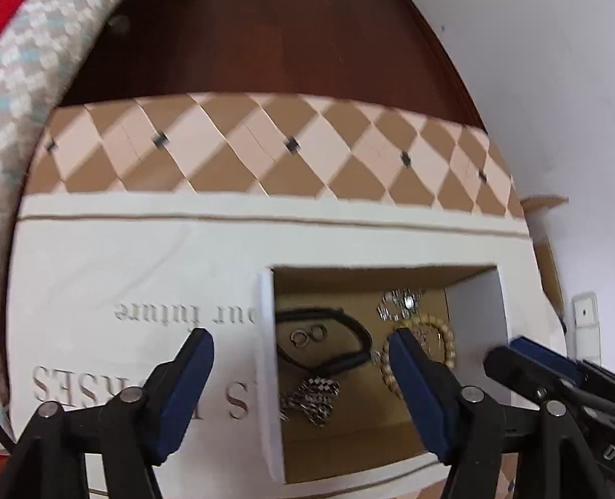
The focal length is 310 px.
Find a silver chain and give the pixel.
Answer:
[311,395]

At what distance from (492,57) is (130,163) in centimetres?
125.3

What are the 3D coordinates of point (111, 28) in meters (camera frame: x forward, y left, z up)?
(0.769, 0.732, 0.840)

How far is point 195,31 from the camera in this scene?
0.885 metres

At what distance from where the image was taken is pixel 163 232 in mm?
221

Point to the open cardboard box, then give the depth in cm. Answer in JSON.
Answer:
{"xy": [265, 362], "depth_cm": 14.7}

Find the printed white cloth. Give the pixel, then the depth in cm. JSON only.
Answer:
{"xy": [136, 270], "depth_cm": 20.7}

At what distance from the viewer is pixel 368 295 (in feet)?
0.811

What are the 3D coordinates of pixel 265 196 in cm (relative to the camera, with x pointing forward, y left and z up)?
(25.1, 3.4, 4.4)

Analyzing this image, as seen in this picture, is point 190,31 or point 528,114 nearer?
point 528,114

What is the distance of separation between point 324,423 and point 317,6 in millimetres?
1543

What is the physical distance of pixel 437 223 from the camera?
291mm

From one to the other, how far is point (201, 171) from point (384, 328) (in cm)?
20.0

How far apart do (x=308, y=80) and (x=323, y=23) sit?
0.443m

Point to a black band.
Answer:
[360,332]

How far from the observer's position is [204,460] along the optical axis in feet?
0.580

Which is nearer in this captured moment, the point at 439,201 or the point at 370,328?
the point at 370,328

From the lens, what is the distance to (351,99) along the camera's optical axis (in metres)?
0.937

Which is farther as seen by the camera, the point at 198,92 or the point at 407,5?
the point at 407,5

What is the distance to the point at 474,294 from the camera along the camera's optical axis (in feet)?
0.759

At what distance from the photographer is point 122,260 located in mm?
206
